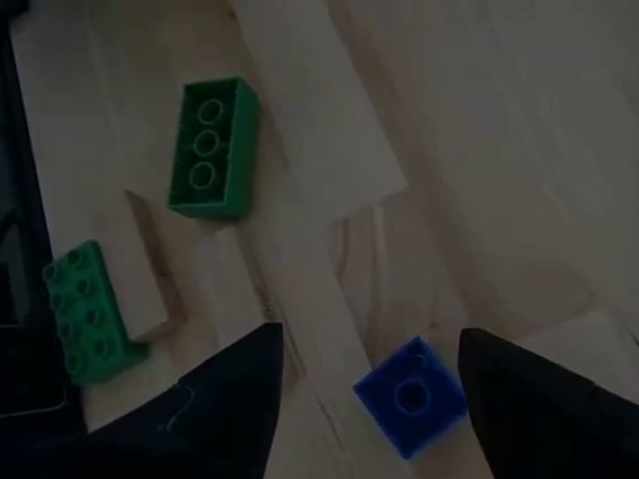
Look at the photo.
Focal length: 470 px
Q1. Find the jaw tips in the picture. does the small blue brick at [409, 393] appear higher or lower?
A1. The small blue brick at [409, 393] is lower in the picture.

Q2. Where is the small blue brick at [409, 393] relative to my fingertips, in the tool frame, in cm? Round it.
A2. Move the gripper 2 cm right, 5 cm down and 5 cm forward.

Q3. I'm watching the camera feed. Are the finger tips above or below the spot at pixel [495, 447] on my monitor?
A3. The finger tips appear above the spot at pixel [495, 447] in the shot.

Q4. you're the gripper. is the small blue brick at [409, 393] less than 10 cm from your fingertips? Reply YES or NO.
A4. YES

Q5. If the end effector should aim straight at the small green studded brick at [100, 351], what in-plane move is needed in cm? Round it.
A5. Jog 12 cm left and 6 cm down.

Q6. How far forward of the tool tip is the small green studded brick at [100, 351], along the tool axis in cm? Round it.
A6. It's 9 cm.

